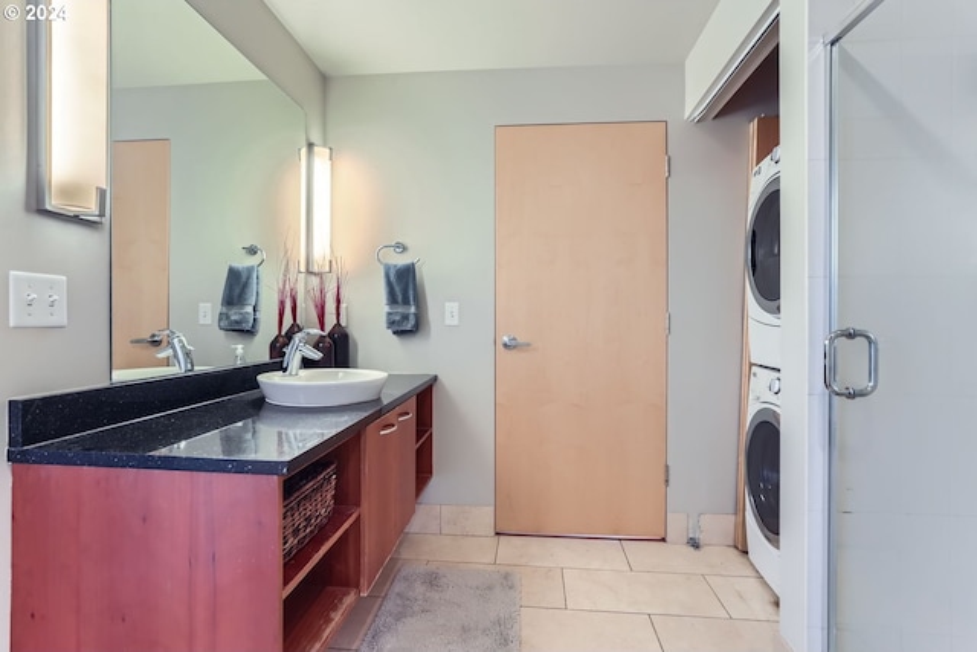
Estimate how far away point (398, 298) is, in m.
2.246
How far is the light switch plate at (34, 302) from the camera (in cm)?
100.6
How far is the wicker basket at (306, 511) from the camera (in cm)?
118.5
